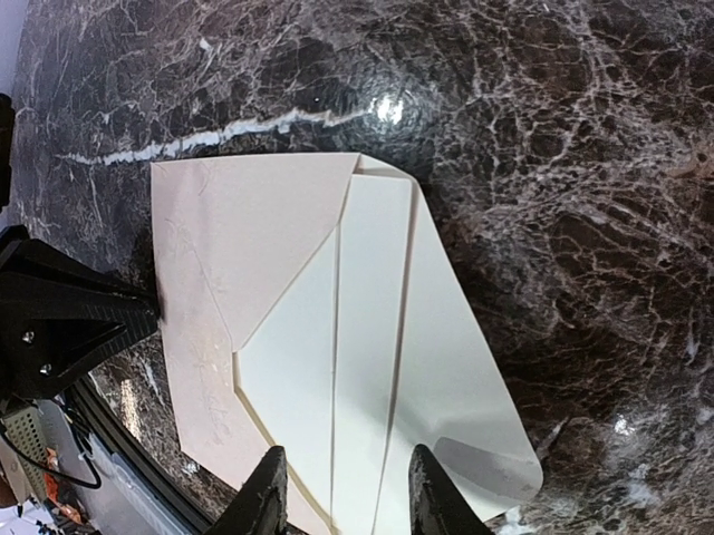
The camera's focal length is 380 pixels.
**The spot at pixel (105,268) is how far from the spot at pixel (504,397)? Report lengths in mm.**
Close to 222 millimetres.

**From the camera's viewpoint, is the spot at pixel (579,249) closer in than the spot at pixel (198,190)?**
Yes.

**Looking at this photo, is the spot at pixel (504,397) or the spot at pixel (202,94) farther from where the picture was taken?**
It would be the spot at pixel (202,94).

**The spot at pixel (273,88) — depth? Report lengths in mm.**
114 millimetres from the camera.

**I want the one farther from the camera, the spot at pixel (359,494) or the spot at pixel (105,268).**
The farther one is the spot at pixel (105,268).

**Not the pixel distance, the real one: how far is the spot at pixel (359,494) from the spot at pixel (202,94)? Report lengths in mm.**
Approximately 164 millimetres.

